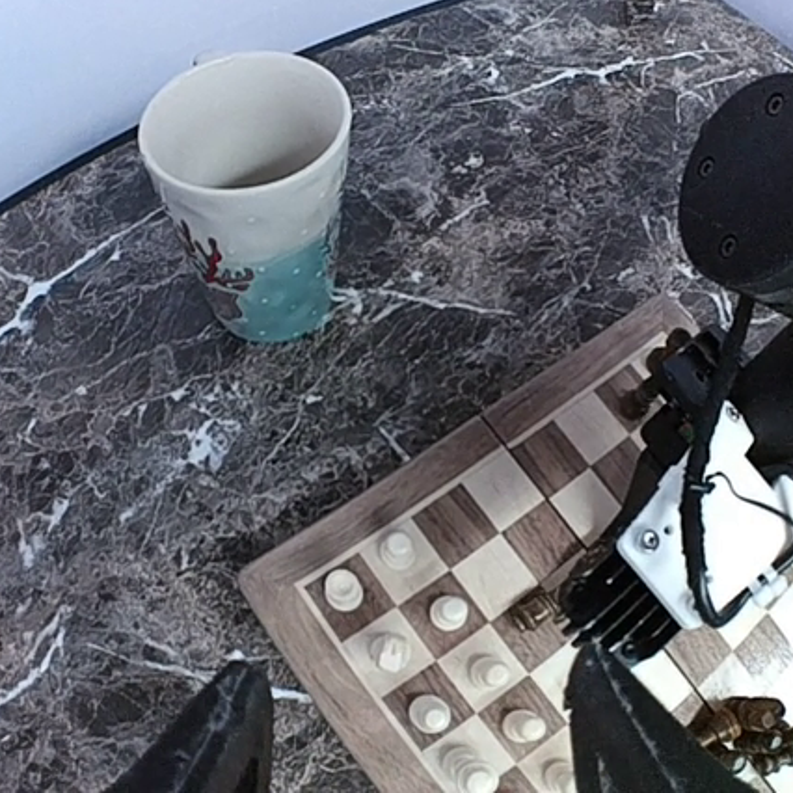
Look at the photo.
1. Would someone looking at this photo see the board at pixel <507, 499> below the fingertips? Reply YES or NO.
NO.
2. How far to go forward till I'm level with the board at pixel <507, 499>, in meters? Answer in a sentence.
The approach depth from the fingertips to the board at pixel <507, 499> is about 0.181m.
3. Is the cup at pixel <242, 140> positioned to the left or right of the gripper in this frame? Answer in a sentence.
With respect to the fingers, the cup at pixel <242, 140> is located on the left.
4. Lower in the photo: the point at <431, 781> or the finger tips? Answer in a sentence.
In the photo, the point at <431, 781> appears lower than the finger tips.
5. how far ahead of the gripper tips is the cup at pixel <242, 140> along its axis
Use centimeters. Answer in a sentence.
Measured along the approach axis, the fingertips are short of the cup at pixel <242, 140> by 25.6cm.
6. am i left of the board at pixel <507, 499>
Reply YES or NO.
YES
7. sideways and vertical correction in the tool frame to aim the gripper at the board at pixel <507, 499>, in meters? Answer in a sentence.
Aligning the claw with the board at pixel <507, 499> in gripper coordinates takes 0.044m to the right and 0.100m down.
